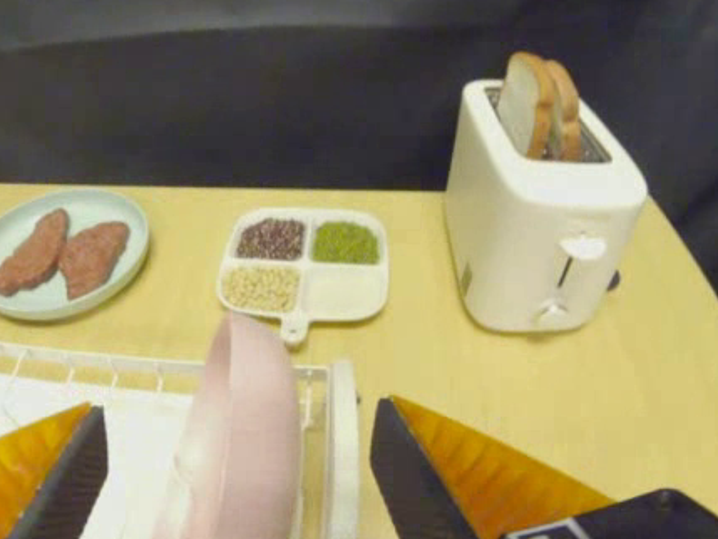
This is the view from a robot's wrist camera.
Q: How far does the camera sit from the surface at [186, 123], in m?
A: The camera is 0.645 metres from the surface at [186, 123].
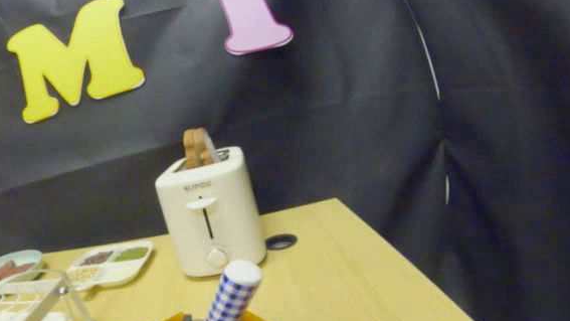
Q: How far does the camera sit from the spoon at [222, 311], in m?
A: The camera is 0.098 metres from the spoon at [222, 311].
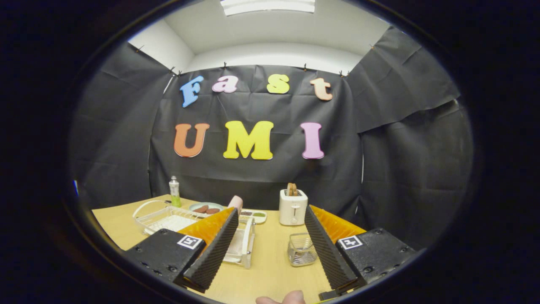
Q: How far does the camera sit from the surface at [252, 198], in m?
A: The camera is 0.868 metres from the surface at [252, 198].
